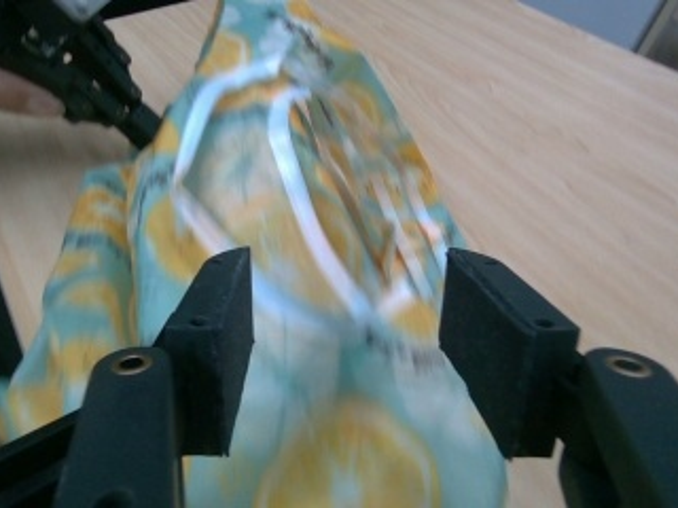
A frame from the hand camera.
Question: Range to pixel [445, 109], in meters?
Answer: 0.401

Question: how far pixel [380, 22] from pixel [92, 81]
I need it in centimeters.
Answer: 33.6

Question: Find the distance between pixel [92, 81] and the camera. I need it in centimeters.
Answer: 27.6

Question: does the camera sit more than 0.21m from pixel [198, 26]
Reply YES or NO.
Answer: YES

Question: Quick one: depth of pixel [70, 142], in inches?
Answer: 13.3

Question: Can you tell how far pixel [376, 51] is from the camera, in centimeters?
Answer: 46.0

